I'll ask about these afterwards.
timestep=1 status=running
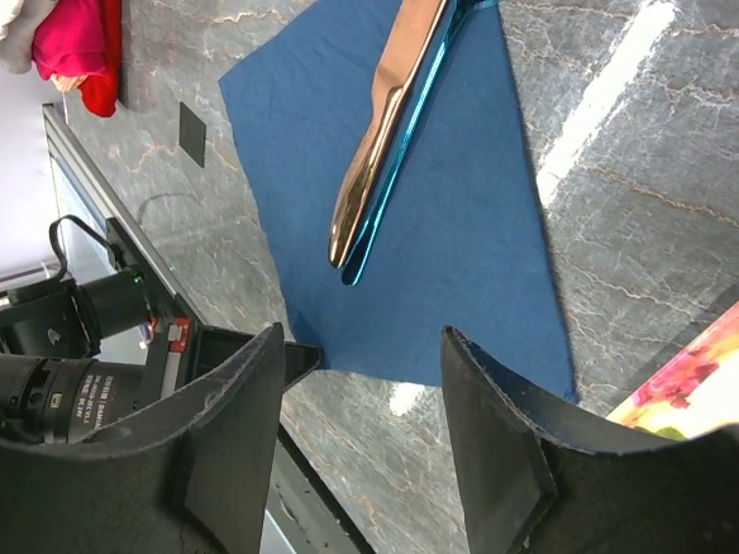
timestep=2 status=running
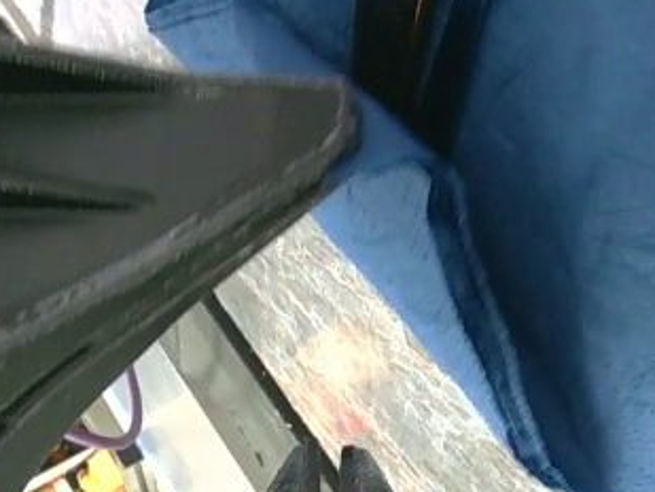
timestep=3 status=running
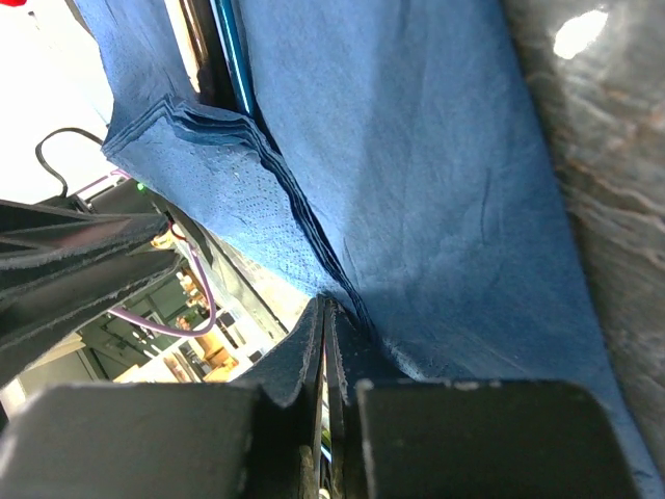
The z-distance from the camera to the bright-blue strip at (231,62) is 8.5 centimetres.
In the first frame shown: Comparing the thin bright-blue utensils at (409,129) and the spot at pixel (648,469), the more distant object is the thin bright-blue utensils at (409,129).
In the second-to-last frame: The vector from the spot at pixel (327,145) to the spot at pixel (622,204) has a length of 4.7 centimetres.
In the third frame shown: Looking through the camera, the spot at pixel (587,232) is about 4.6 centimetres away.
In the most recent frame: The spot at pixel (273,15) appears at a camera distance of 6.7 centimetres.
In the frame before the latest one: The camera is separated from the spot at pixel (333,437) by 31.1 centimetres.
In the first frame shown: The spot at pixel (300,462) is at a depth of 42.4 centimetres.
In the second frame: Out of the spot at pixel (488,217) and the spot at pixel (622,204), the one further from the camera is the spot at pixel (488,217).
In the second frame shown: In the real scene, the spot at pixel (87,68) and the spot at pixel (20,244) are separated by 3.1 centimetres, point to point.
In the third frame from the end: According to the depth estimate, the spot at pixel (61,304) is 46.0 centimetres from the camera.
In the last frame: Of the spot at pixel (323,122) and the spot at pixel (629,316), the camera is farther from the spot at pixel (323,122).
